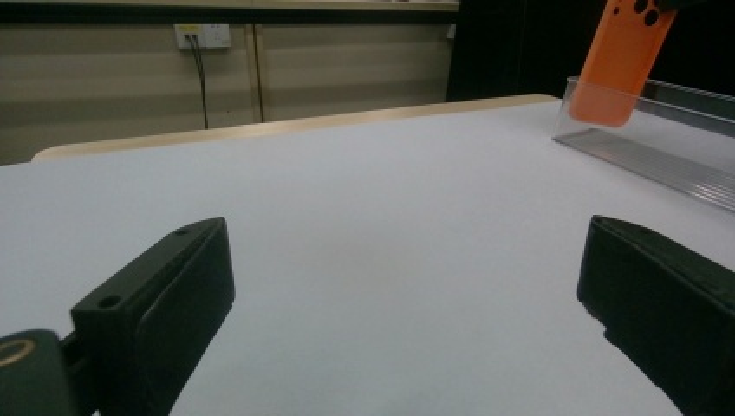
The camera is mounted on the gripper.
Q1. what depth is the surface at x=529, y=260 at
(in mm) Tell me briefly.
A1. Close to 259 millimeters.

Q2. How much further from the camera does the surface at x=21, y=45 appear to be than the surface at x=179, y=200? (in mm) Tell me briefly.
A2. Looks like 765 millimeters.

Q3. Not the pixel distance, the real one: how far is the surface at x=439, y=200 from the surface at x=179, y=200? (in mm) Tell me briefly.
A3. 215 millimeters

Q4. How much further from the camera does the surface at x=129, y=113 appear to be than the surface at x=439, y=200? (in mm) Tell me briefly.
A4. Approximately 949 millimeters.

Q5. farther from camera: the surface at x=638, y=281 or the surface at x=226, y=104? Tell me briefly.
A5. The more distant is the surface at x=226, y=104.

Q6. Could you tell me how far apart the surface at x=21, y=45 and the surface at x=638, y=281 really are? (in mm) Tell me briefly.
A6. About 1518 millimeters apart.

